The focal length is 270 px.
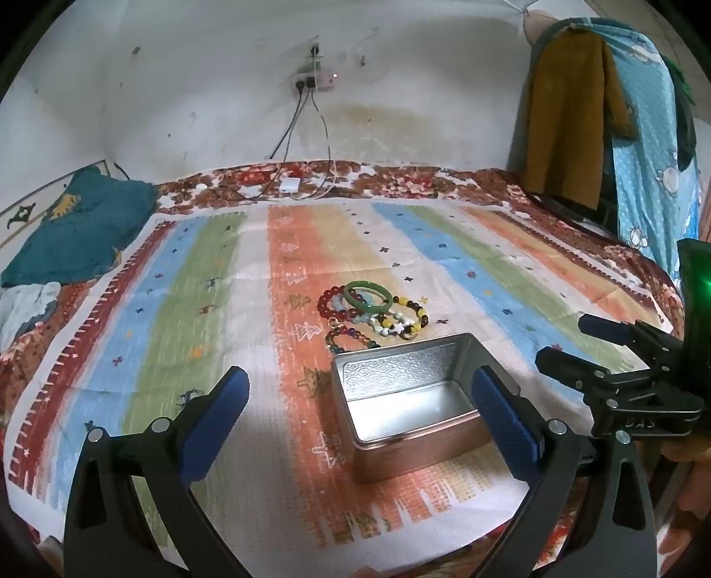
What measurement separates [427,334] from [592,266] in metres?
0.711

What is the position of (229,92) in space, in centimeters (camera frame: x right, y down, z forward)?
(-53.0, -81.7, 78.9)

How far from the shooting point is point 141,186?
700mm

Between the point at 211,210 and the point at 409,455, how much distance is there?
843mm

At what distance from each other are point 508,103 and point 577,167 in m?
0.553

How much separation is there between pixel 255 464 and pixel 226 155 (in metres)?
1.150

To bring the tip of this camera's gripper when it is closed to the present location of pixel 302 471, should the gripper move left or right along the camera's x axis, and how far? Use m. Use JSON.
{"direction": "left", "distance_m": 0.048}

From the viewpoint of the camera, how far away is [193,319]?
34.0cm

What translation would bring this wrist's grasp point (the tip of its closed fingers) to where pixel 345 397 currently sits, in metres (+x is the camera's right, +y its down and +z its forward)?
(-0.011, 0.040, 0.058)

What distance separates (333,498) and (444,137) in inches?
55.04

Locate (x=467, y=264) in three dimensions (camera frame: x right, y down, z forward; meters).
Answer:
(0.224, -0.061, 0.543)

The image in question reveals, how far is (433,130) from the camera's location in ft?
3.612

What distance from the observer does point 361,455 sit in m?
0.160

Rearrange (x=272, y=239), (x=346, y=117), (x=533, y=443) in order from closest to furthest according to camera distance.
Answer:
(x=533, y=443) < (x=272, y=239) < (x=346, y=117)

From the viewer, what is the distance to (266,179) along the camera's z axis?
0.968 meters

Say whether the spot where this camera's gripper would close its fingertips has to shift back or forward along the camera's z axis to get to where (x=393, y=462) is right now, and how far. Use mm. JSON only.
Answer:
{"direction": "forward", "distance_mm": 43}

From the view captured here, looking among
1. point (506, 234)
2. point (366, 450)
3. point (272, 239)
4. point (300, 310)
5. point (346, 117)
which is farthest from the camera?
point (346, 117)

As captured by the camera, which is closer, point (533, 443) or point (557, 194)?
point (533, 443)

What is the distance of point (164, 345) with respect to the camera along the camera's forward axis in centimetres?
29.1

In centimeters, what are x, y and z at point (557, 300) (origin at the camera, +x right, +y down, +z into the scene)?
(40.6, 1.3, 45.7)

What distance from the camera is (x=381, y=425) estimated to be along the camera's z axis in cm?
24.0

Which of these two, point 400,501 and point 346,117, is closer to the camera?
point 400,501

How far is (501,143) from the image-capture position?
1.195m

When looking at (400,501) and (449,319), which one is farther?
(449,319)

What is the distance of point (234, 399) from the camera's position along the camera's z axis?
92mm

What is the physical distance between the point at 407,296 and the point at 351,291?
0.301 feet

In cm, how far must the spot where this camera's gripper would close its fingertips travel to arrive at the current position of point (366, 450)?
7.0
